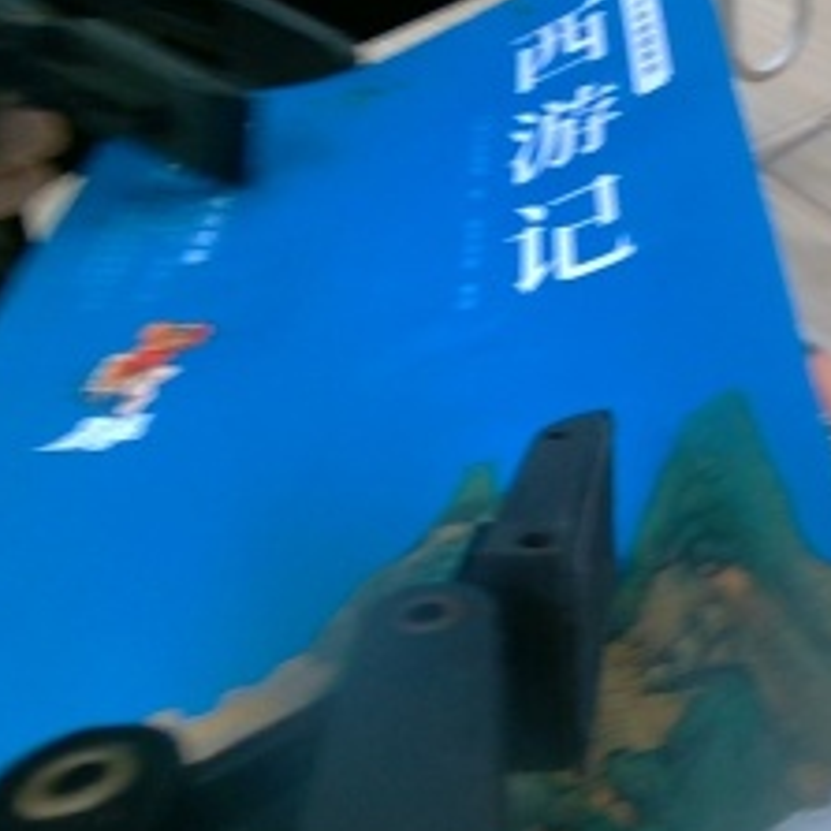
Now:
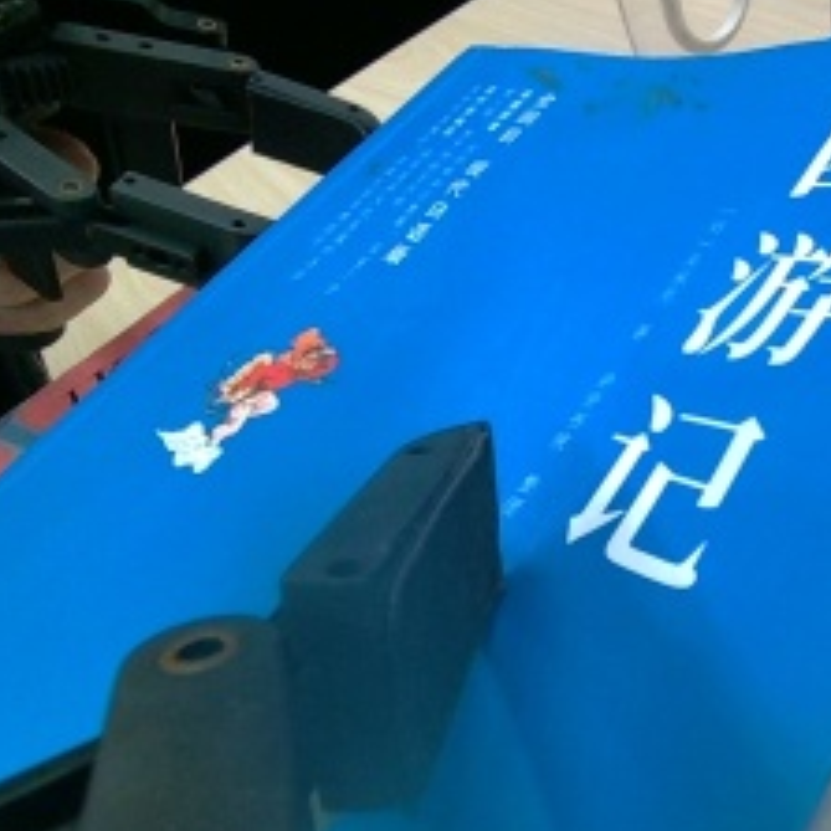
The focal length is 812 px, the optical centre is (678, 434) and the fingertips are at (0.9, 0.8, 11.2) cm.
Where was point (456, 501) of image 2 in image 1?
[459, 565]
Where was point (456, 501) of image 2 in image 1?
[459, 565]
